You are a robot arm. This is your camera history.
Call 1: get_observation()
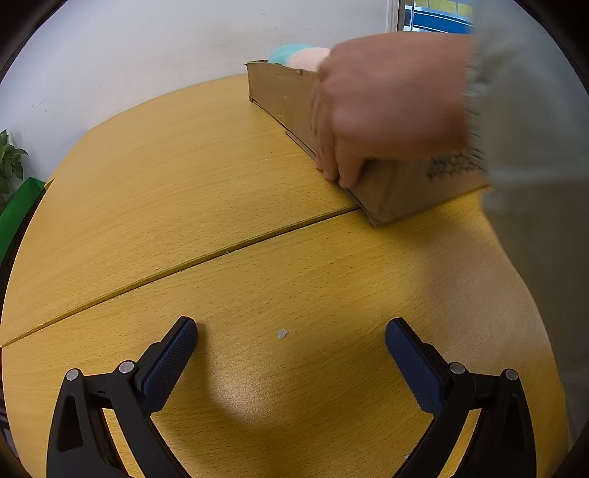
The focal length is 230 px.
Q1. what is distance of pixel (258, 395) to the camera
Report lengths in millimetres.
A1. 89

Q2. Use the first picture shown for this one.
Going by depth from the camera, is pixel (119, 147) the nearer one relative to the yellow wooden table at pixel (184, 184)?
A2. no

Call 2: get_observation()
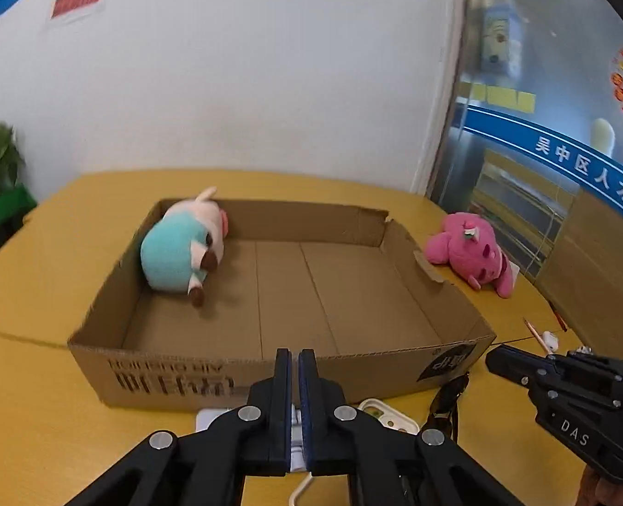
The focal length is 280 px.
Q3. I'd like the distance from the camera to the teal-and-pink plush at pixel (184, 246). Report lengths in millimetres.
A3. 313

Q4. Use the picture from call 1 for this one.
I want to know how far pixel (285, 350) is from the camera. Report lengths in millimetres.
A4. 103

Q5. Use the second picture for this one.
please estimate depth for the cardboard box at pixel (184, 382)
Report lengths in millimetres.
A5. 197

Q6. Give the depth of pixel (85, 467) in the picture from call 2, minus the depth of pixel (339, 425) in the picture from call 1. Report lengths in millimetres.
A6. 54

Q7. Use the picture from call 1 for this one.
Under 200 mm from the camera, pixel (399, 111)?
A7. yes

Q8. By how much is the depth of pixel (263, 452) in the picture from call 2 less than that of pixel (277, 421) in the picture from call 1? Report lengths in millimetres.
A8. 22

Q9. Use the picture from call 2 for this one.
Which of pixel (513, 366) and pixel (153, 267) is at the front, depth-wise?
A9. pixel (513, 366)

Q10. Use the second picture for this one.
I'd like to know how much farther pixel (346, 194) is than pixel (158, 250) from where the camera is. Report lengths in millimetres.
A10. 585

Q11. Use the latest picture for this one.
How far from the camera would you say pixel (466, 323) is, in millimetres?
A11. 336

